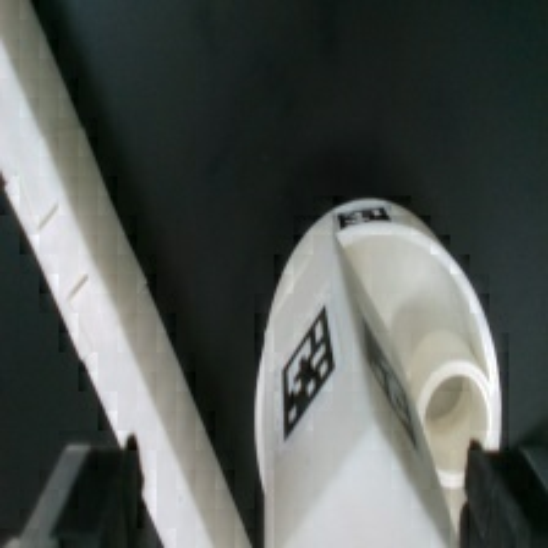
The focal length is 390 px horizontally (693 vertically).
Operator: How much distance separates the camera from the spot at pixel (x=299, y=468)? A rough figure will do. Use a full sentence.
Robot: Measured from the camera, the spot at pixel (x=299, y=468) is 100mm away.
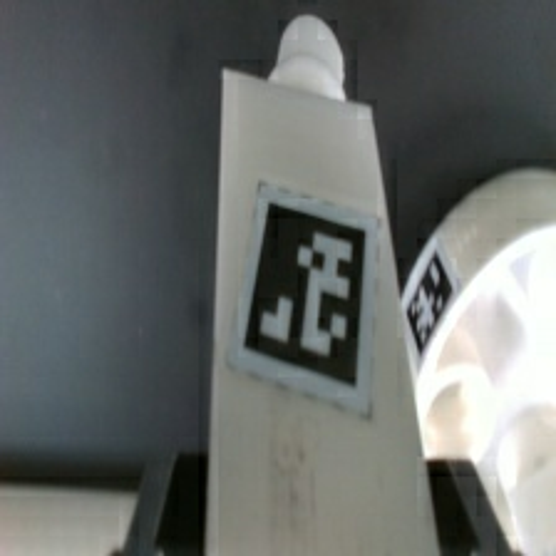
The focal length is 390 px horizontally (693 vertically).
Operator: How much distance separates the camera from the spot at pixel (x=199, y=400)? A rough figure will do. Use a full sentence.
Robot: Measured from the camera, the spot at pixel (x=199, y=400) is 191mm away.
